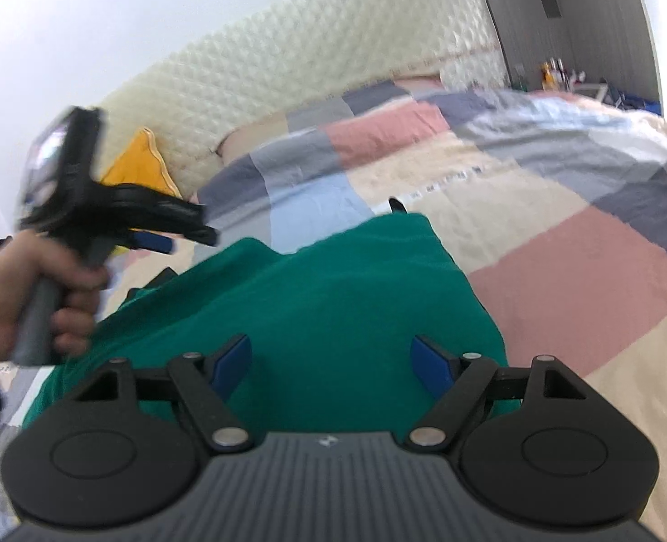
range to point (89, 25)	73.9 centimetres
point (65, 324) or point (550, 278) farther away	point (550, 278)
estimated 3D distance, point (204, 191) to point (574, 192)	74.1 centimetres
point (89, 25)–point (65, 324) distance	132.1 centimetres
